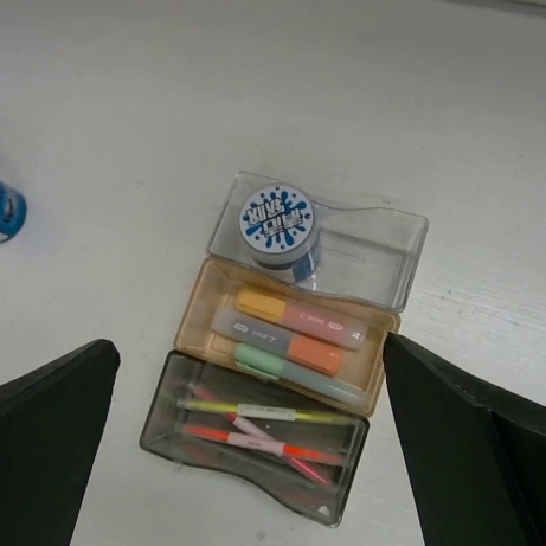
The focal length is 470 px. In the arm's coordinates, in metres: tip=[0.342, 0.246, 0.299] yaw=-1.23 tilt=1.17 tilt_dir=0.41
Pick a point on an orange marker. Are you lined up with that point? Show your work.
Orange marker: at (235, 438)
Going straight down, the gripper lands at: (310, 396)
Gap right in the image ≈ -0.064 m
Gap up in the image ≈ -0.034 m
Image right, in the arm's axes = (cos(yaw), sin(yaw)) = (cos(-1.23), sin(-1.23)) = (0.334, -0.942)
Image up, in the arm's axes = (-sin(yaw), cos(yaw)) = (0.942, 0.334)
Move = gap right * image right + gap up * image up = -0.064 * (0.334, -0.942) + (-0.034) * (0.942, 0.334) = (-0.053, 0.049) m
Target = tip + move = (0.342, 0.246) + (-0.053, 0.049) = (0.289, 0.295) m
Length of the move = sqrt((-0.053)^2 + 0.049^2) = 0.072 m
Lined up (within 0.02 m)? 0.072 >= 0.02, so no
